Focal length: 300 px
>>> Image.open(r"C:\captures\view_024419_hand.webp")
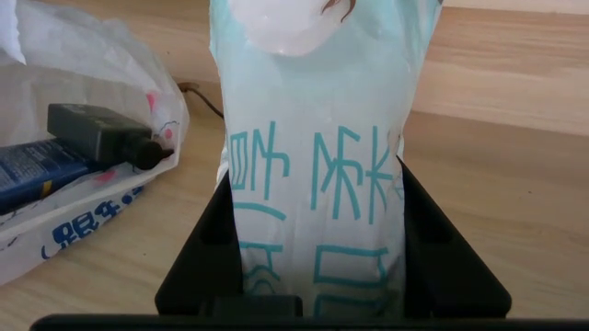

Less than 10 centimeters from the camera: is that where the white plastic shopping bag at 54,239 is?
No
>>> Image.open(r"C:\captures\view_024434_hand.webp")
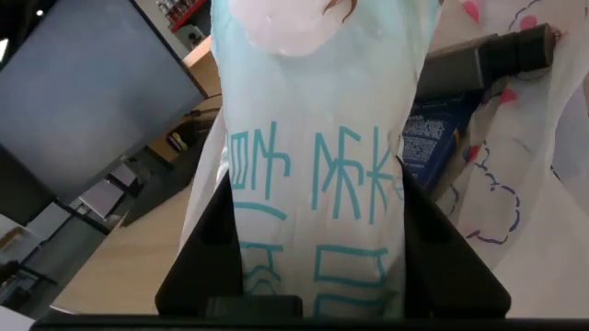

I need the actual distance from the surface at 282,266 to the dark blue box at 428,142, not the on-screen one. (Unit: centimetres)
17.8 centimeters
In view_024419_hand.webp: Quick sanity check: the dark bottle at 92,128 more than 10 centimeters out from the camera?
Yes
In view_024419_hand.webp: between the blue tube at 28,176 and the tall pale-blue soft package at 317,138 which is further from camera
The blue tube
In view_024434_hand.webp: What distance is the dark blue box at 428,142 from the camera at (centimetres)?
21.9 centimeters
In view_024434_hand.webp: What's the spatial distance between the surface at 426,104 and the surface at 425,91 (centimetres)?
1.1 centimeters
